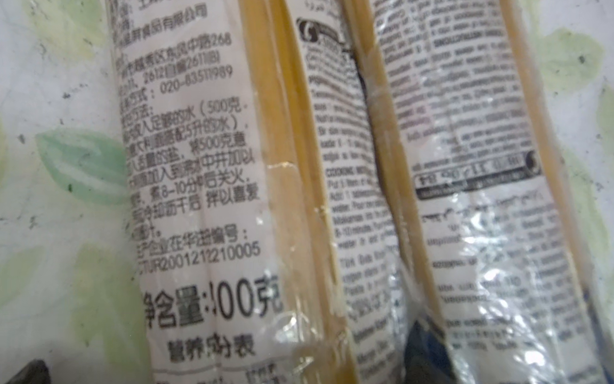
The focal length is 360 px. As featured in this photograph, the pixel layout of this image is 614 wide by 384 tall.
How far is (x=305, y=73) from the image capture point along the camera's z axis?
9.0cm

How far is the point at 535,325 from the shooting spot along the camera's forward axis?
104mm

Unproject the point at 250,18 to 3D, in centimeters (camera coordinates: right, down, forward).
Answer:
(-1.4, -4.0, 8.6)

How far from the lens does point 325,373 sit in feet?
0.27

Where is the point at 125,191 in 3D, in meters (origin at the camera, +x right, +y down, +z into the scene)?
(-0.056, 0.000, 0.102)

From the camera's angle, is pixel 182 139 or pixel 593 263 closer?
pixel 182 139

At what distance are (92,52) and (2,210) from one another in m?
0.05

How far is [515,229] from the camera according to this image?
10.5cm

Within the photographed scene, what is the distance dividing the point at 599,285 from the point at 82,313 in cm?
19.8

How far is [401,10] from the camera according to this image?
106 mm

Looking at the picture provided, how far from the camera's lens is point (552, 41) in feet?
0.61

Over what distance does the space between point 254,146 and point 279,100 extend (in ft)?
0.04

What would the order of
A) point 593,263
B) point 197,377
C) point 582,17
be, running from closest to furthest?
point 197,377 < point 593,263 < point 582,17

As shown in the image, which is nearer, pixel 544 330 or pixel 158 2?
pixel 158 2

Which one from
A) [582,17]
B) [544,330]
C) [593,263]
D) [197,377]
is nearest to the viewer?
[197,377]

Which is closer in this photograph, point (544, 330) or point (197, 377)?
point (197, 377)

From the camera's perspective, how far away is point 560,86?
18.5 centimetres

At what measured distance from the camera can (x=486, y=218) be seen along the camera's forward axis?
104 millimetres

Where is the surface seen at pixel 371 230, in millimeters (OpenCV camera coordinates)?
(15, 9, 95)

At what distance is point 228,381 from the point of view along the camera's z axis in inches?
3.07

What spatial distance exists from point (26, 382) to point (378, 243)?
9.0 centimetres

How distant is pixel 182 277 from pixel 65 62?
0.07 metres

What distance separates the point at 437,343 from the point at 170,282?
2.79 inches
